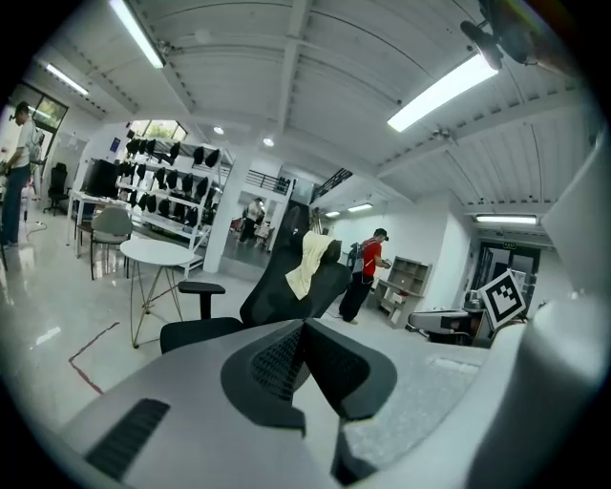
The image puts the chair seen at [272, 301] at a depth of 0.78 m.
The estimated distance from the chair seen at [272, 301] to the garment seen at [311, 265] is 0.30 m.
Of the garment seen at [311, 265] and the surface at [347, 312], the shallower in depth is the garment seen at [311, 265].
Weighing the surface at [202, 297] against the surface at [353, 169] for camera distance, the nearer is the surface at [202, 297].
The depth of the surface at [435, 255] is 2.07 m.
